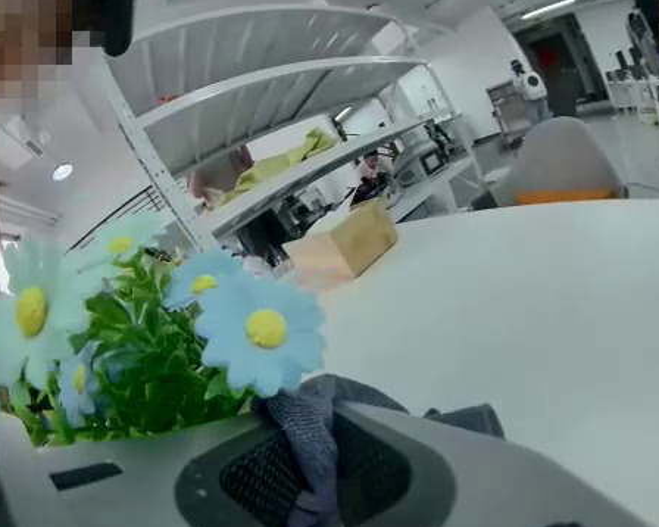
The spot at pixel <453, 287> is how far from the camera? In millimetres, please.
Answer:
Approximately 209 millimetres.
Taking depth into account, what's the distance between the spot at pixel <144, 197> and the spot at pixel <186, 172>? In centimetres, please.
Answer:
About 650.6 centimetres.
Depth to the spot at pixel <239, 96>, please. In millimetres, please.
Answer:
Close to 796 millimetres.
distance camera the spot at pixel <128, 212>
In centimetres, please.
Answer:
That's 516.7 centimetres.
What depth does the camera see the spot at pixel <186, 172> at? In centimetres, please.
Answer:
I'd estimate 109.3 centimetres.
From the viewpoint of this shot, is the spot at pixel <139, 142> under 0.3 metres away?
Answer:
nope
